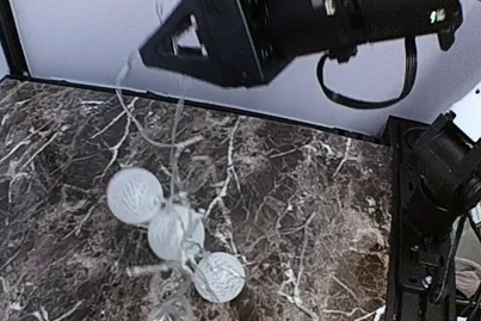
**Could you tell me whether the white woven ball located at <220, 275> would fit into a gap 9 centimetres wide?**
Yes

